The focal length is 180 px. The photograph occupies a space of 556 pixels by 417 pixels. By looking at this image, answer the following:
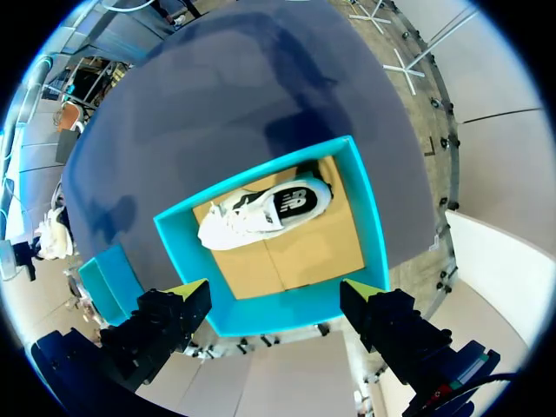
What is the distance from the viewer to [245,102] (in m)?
0.369

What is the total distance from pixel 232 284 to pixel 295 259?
188 millimetres

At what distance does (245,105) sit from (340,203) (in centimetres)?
31.3

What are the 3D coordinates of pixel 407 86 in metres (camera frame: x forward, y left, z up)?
(0.904, -1.037, 0.998)

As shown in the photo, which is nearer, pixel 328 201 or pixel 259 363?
pixel 328 201

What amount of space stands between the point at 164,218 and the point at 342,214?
372mm

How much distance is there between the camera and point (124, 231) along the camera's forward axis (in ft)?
1.613

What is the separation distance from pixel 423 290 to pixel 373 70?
181.3 centimetres

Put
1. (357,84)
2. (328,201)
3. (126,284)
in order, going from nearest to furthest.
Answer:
1. (328,201)
2. (357,84)
3. (126,284)

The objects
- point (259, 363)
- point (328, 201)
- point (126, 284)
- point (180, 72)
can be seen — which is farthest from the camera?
point (259, 363)

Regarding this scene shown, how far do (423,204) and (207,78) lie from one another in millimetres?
652

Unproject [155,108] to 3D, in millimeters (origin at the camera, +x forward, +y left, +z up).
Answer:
(393, 358, 311)

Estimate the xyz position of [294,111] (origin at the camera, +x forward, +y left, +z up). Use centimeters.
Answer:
(36.3, -4.1, 22.4)

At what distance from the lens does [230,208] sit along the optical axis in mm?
354

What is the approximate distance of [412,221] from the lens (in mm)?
375

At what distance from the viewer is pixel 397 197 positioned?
37.1 cm

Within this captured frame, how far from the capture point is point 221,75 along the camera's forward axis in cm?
35.9

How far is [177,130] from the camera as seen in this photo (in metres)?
0.400

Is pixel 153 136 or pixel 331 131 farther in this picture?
pixel 153 136

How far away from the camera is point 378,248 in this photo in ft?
0.898

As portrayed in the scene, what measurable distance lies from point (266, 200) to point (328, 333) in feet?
4.827

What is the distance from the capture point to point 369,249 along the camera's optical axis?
330mm

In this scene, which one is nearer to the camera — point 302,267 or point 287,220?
point 287,220
